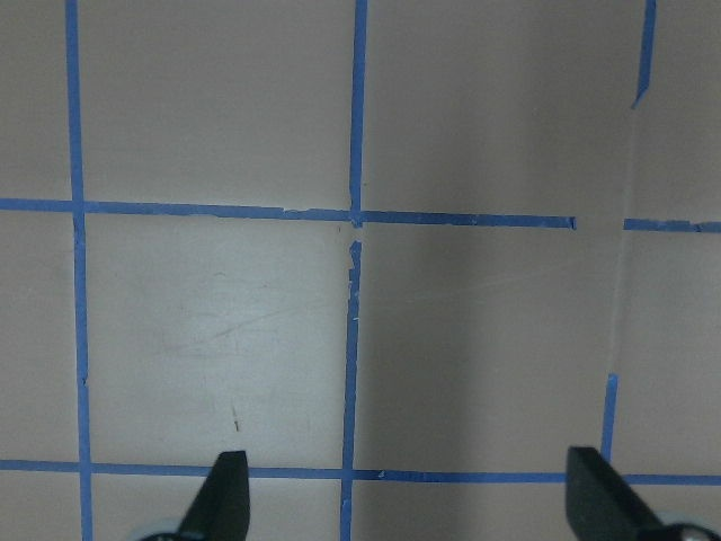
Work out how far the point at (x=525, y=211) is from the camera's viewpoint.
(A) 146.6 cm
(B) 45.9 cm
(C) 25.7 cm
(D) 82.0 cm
B

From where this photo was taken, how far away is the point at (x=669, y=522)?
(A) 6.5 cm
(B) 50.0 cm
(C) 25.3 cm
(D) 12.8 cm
B

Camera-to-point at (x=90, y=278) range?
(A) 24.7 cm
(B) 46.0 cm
B

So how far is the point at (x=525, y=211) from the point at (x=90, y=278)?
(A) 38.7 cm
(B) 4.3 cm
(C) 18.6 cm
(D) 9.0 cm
A

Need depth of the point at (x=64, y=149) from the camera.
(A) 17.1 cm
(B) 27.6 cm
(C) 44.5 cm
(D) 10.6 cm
C

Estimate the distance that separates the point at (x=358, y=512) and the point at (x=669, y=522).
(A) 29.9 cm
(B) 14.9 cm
A

